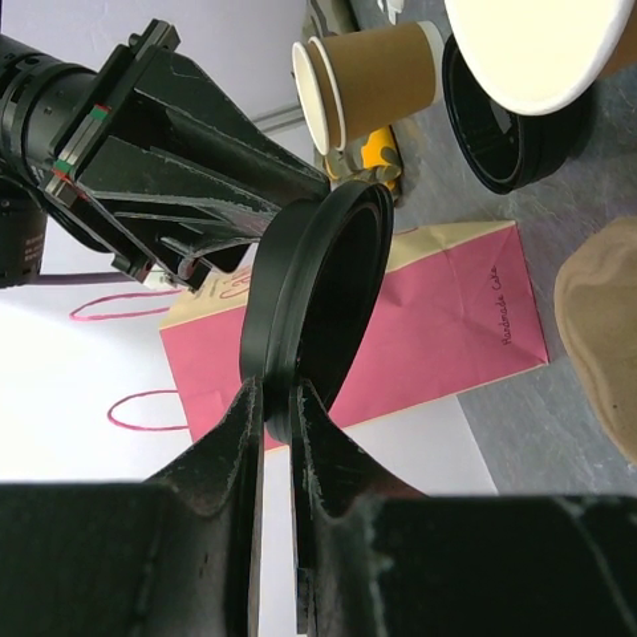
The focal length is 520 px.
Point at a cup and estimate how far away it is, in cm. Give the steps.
Pixel: (362, 80)
Opposite edges: (360, 31), (385, 125)
Apparent size = √((385 - 360)² + (125 - 31)²) = 97 px
Actual size ≈ 7.1 cm
Distance = focal length · actual size / apparent size = 520 · 7.1 / 97 = 38.1 cm
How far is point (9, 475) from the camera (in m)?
0.74
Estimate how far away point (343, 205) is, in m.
0.15
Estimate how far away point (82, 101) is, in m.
0.19
